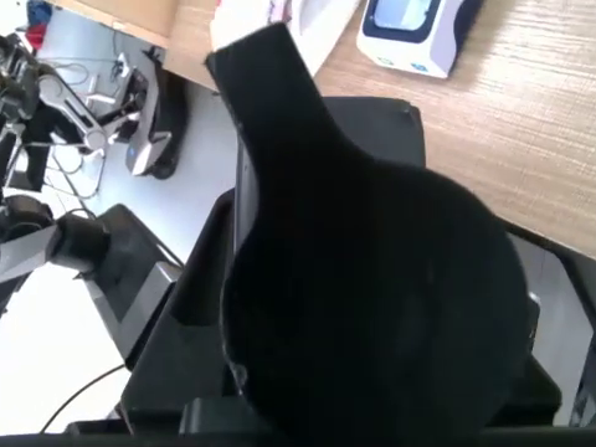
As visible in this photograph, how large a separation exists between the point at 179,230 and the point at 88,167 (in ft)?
4.939

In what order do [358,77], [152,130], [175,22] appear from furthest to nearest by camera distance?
[152,130] > [175,22] > [358,77]

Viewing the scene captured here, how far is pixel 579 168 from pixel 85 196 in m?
3.418

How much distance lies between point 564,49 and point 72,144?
9.958 ft

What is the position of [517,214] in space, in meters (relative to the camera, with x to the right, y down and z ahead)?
(0.195, -0.009, 0.375)

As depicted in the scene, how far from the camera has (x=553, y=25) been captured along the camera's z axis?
0.364 m

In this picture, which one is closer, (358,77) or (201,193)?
(358,77)

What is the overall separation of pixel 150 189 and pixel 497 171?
2.321 meters

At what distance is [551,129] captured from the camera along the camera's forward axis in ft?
1.177

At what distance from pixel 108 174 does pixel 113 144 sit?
22.0 centimetres

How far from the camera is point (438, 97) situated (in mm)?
431

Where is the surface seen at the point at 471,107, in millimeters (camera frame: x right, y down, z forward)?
(169, -114, 407)

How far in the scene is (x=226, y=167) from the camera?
1.935 m

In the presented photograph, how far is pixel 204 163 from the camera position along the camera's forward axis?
6.812 feet

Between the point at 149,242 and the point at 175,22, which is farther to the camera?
the point at 175,22

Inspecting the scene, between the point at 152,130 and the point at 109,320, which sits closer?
the point at 109,320

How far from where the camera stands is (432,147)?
1.416 feet

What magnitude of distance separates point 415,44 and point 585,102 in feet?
0.491

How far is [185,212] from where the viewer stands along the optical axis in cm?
214.9

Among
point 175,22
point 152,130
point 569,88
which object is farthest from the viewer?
point 152,130

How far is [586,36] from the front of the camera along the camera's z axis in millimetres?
346

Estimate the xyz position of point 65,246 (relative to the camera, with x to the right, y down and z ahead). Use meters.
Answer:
(-0.334, 0.033, 0.563)

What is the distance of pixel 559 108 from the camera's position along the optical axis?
35.6 centimetres
